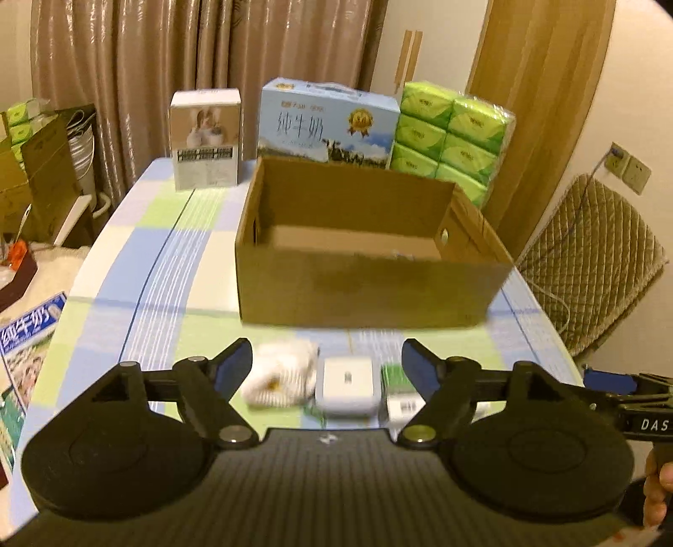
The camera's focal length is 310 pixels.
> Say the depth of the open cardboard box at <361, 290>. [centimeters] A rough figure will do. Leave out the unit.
35
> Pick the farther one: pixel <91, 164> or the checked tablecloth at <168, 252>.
pixel <91, 164>
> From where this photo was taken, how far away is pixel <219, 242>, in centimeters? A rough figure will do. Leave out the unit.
49
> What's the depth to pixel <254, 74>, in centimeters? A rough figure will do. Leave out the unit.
121
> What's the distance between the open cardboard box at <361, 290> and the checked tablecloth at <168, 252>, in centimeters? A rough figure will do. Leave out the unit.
31
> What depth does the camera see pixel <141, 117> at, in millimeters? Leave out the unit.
1218
